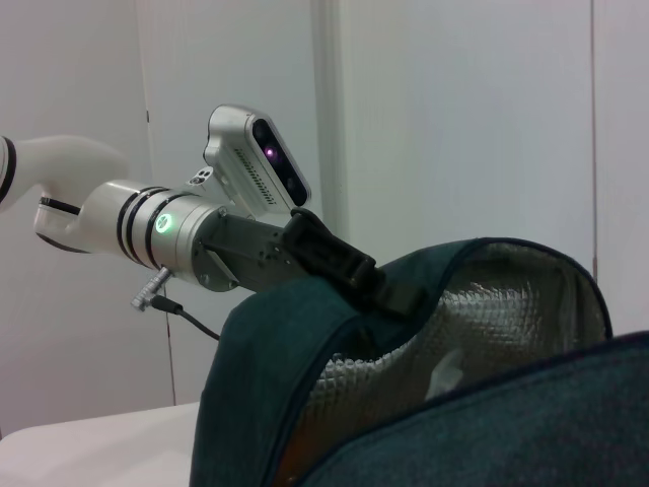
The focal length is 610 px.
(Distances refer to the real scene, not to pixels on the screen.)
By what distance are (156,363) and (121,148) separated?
512 mm

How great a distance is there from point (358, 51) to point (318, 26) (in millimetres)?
288

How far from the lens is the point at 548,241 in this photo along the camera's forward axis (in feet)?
2.109

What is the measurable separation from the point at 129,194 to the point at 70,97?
1004mm

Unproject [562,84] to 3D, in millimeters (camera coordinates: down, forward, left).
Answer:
(-155, 597, -222)

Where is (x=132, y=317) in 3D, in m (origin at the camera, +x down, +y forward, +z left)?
(0.167, 1.440, 0.464)

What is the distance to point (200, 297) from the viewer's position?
147.1 cm

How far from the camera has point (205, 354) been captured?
1.493 meters

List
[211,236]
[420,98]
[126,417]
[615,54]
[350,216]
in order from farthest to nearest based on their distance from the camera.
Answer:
[350,216], [420,98], [126,417], [615,54], [211,236]

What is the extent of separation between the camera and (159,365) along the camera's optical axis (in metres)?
1.480

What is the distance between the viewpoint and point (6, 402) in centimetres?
141.5

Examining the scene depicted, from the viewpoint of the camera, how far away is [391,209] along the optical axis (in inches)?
40.77

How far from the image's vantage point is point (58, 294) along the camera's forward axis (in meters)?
1.397

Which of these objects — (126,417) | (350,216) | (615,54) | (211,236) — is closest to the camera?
(211,236)

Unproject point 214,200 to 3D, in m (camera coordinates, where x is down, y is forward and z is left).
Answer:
(-0.033, 0.449, 0.086)

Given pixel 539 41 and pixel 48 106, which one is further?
pixel 48 106

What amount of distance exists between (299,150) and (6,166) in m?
0.963

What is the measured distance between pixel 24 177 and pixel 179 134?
90.7 cm

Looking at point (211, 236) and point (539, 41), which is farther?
point (539, 41)

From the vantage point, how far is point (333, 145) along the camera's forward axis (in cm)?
135.8

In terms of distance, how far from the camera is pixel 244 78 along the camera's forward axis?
136.2 cm

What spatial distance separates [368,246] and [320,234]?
32.79 inches
